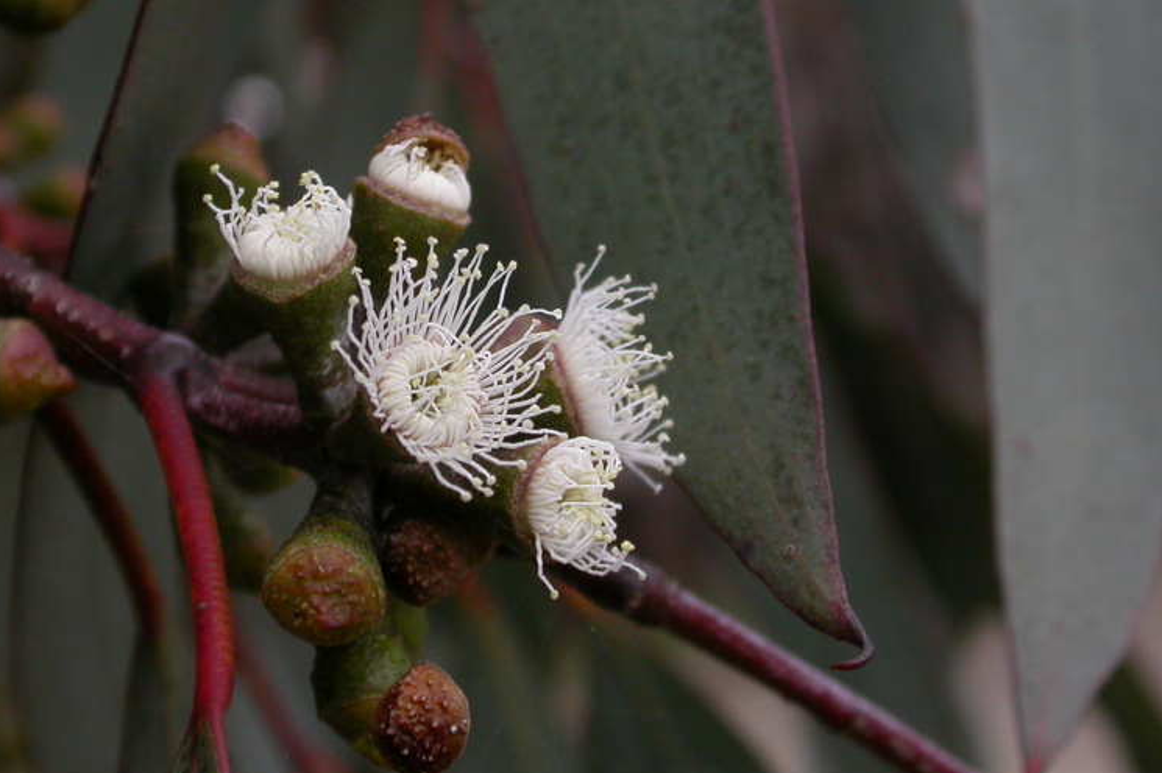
### How far is the white flower at x=449, y=367 from where the picture was taken (mm)? No need to be exact. Format: JSON
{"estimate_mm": 123}

### depth from camera for the cluster of white flowers at x=484, y=360
(in mm) No need to be exact. Format: JSON
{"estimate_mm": 125}

### The white flower at x=449, y=367 from the cluster of white flowers at x=484, y=360, distance (mm)? No need to be exact. Format: JSON
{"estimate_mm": 3}

### What's the camera depth reading for point x=1048, y=127 (mm)? No need to be exact. Format: JSON
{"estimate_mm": 178}

### In three-dimensional space, how far apart are point x=738, y=281 and point x=403, y=218 (mm)? No need to be exact. Format: JSON
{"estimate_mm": 23}

### What's the straight distance from point x=1048, y=127 over to point x=560, y=527 (mm)? No need to be exact. Format: JSON
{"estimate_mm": 76}

### What is the distance between the camera and point x=738, y=281 (mm)? No need to be exact. Format: JSON
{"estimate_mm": 135}

### I'd like the distance from the camera to point x=403, y=218. (in mm) No need to be exact. Format: JSON
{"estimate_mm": 124}

